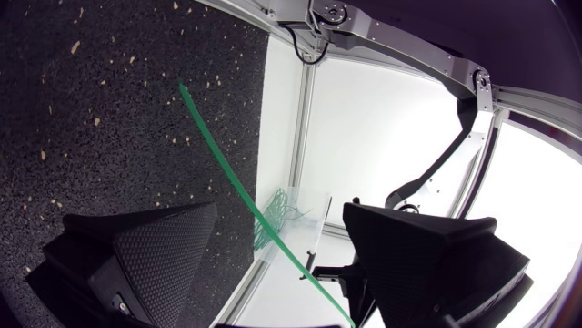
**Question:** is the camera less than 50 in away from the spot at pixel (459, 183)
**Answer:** yes

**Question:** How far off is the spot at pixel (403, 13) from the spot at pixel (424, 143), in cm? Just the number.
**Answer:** 242.9

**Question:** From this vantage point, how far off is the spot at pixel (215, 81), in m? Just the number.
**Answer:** 0.242

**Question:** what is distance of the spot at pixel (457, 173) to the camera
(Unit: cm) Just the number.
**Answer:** 62.2

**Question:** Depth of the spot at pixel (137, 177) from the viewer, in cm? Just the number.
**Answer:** 15.9

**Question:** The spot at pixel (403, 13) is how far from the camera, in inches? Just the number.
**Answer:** 74.7

